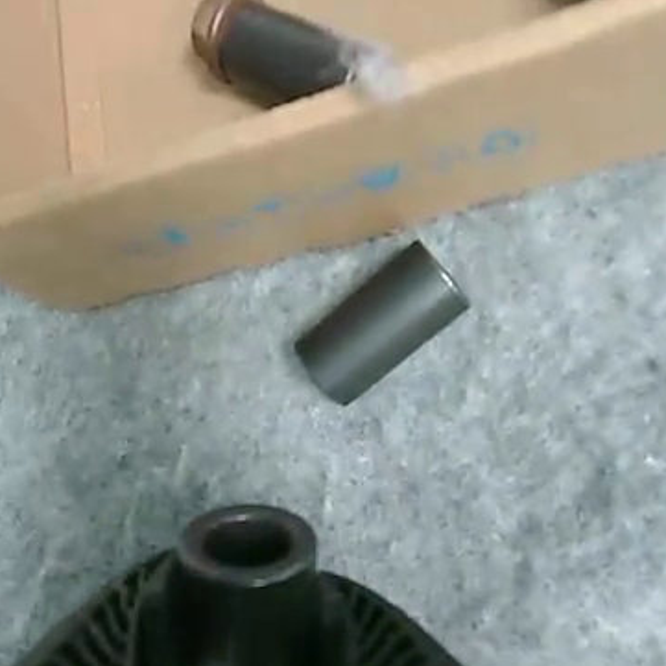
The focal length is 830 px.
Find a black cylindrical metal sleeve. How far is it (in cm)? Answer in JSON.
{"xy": [408, 301], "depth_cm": 16.8}
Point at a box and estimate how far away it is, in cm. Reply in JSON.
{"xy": [100, 172], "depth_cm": 15.5}
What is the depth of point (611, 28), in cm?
12.2
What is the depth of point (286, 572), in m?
0.109
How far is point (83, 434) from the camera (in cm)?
21.5
